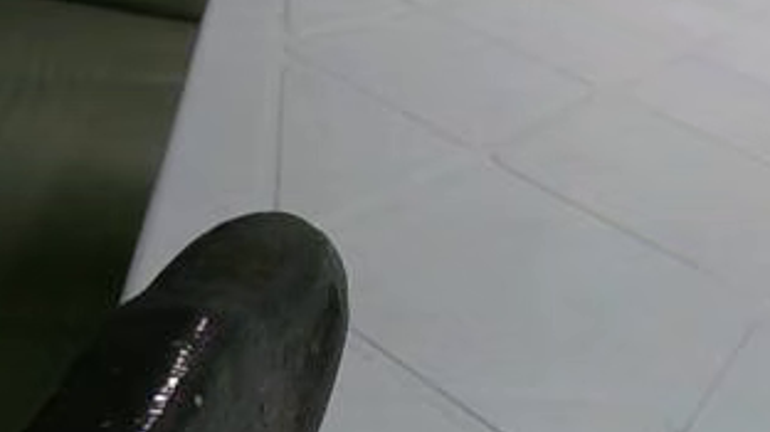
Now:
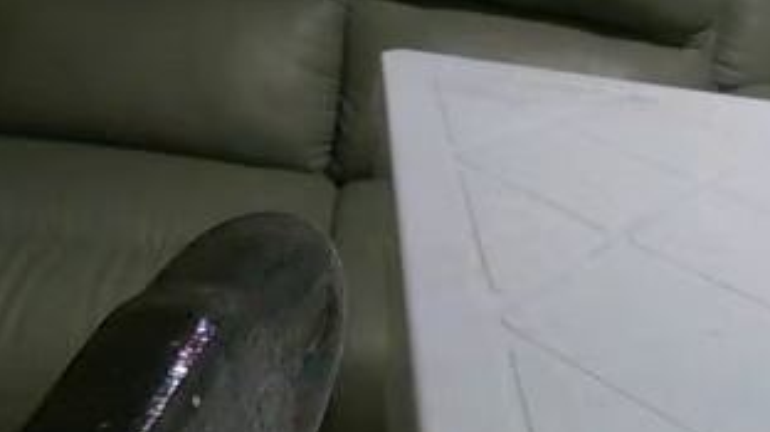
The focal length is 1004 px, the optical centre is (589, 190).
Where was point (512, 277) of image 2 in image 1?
[309, 36]
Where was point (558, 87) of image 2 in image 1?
out of view
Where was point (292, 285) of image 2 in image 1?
on the gripper
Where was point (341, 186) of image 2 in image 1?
hidden
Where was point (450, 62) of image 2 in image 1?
out of view
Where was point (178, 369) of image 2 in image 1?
on the gripper
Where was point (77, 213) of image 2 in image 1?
out of view
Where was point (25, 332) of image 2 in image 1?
out of view
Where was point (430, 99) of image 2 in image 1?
out of view
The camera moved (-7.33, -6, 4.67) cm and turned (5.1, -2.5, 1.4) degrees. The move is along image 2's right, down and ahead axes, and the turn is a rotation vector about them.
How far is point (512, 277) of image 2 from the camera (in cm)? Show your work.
Match in image 1: (309, 36)
Lens distortion: small
Corrected for the turn = (309, 36) rotated by (-5.1, 2.5, -1.4) degrees = (356, 134)
Disparity in x = 356 - 512 = -156 px
Pixels from centre = 356 - 589 = -233 px
Depth = (focal length · move right - pixels from centre · move ahead) / disparity = (1004 · (-7.33) - (-233) · 4.67) / (-156) = (-7359.32 - (-1088.11)) / (-156) = -6271.21 / (-156) = 40.2 cm
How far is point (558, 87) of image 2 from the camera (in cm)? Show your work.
Match in image 1: out of view, so can't triangulate
Estimated depth ≈ 70.5 cm
